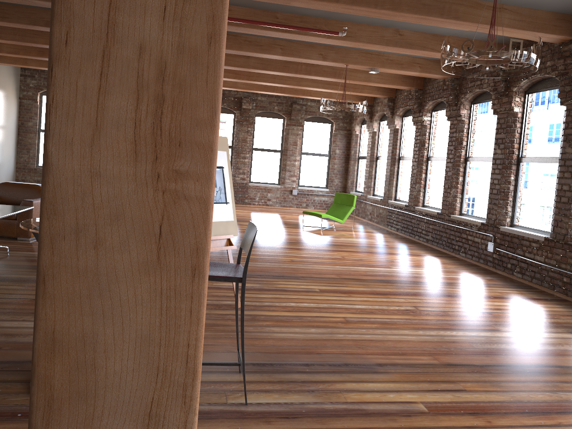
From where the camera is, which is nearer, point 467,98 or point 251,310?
point 251,310

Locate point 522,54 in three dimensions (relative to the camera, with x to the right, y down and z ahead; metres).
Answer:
(1.86, -1.08, 3.90)

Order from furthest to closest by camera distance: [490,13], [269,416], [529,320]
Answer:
[490,13]
[529,320]
[269,416]

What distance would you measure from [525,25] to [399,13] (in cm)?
155

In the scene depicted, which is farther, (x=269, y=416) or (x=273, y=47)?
(x=273, y=47)

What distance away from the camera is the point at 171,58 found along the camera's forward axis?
0.86 metres

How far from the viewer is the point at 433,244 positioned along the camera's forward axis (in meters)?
9.39

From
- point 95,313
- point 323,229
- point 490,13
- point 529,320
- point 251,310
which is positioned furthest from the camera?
point 323,229

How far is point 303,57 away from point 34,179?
9.10 meters

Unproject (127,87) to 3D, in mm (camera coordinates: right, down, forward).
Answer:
(-272, -179, 850)

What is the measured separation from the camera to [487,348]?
4.02 meters

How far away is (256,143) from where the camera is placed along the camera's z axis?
14.7m

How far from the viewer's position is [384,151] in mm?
12750

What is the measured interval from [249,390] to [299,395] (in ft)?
0.97

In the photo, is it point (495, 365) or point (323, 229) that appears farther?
point (323, 229)

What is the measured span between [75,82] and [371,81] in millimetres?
9652

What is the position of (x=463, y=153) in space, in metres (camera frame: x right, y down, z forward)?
(3.16, -0.67, 8.78)

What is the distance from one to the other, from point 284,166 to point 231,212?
33.5ft

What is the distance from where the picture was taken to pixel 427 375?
338 cm

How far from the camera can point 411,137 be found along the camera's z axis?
11183 mm

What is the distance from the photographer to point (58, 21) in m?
0.82

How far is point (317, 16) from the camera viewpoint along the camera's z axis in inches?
266

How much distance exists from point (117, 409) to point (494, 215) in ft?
24.8
